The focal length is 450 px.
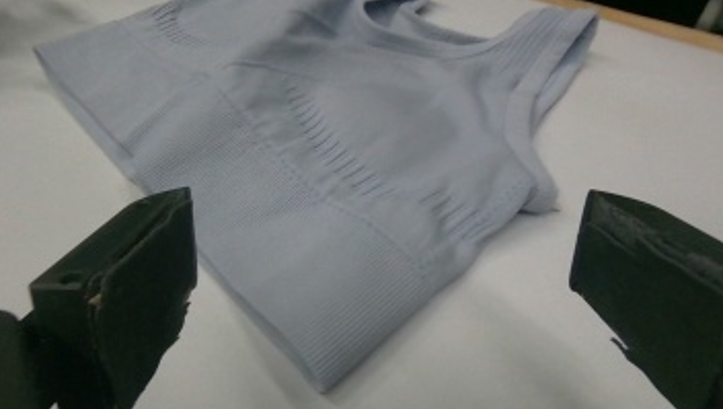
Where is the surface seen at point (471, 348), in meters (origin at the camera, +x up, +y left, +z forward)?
(-0.051, -0.039, 0.163)

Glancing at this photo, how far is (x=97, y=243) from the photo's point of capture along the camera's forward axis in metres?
0.068

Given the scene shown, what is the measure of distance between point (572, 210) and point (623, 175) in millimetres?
45

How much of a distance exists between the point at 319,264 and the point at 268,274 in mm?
20

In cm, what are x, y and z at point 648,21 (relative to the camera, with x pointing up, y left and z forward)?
(18.6, -29.0, 45.8)

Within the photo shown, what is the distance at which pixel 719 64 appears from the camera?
339 mm

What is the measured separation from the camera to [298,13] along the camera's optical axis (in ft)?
0.905

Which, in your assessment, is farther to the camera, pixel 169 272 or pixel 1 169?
pixel 1 169

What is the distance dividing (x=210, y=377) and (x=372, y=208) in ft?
0.292

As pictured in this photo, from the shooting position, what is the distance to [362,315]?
6.25 inches

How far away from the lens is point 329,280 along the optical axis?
164 millimetres

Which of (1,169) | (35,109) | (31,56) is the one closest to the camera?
(1,169)

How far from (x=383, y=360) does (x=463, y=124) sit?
0.459ft

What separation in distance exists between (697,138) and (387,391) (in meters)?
0.238

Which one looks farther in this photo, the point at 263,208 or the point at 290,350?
the point at 263,208

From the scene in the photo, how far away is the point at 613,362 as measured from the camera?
0.161 metres

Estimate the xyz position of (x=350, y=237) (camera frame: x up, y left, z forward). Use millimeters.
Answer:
(-13, 5, 178)

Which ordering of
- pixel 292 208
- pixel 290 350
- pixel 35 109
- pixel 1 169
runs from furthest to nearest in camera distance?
pixel 35 109 > pixel 1 169 > pixel 292 208 > pixel 290 350

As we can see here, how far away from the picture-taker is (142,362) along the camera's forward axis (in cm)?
7.1

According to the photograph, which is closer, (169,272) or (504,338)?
(169,272)

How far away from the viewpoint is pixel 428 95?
0.866 feet

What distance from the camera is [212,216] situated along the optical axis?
0.631 ft

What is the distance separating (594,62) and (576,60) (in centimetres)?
2.9
